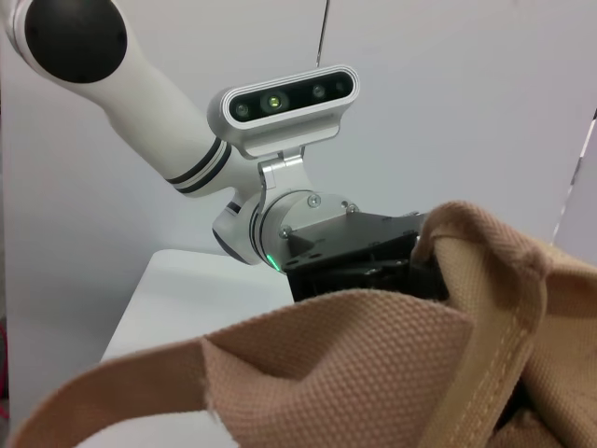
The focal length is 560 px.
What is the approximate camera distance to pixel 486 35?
759 mm

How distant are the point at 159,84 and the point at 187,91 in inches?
15.55

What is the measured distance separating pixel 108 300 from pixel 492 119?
24.10 inches

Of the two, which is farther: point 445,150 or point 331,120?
point 445,150

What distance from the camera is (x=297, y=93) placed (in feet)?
1.008

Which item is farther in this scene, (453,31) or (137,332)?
(453,31)

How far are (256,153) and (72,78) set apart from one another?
12.5 centimetres

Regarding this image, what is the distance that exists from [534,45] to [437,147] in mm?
181

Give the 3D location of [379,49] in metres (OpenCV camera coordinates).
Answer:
(0.100, -0.237, 0.760)

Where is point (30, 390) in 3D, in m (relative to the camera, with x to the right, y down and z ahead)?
(-0.430, 0.258, 0.894)

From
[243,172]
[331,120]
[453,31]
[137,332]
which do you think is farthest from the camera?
[453,31]

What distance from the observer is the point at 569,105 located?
79.9 cm

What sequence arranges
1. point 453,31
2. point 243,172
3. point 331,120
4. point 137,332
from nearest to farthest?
point 331,120
point 243,172
point 137,332
point 453,31

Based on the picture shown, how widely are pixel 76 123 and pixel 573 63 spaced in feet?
2.190

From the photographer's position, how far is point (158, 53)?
74.9 cm

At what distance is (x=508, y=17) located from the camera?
751mm

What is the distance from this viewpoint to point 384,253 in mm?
209

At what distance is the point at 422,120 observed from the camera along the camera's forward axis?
0.800 meters

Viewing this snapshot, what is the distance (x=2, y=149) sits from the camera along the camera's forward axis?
740mm

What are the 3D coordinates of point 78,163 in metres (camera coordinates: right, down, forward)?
(-0.300, -0.083, 0.756)

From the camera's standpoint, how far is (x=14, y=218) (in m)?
0.781

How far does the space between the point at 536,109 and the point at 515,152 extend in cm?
6.5

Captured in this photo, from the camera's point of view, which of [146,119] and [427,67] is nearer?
[146,119]
